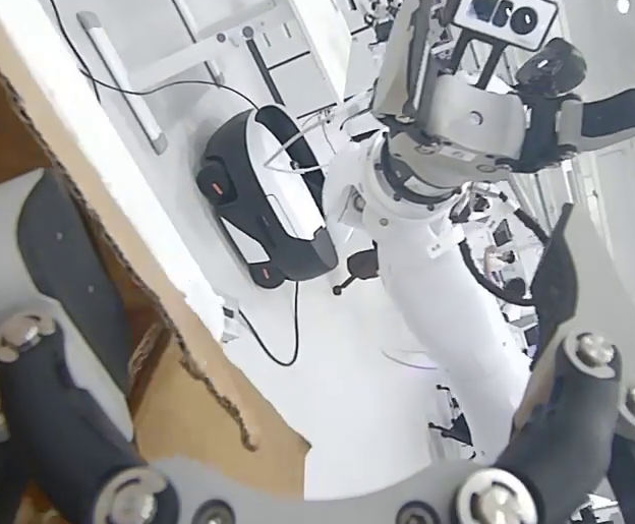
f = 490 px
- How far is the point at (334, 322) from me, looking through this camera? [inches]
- ~112.2 inches
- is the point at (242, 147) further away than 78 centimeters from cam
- yes
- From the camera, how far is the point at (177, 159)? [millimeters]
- ~1739 millimeters
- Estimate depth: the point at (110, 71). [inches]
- ~57.3 inches
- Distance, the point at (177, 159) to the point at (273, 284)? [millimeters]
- ~638 millimeters
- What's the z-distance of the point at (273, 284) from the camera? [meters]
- ~2.027 meters
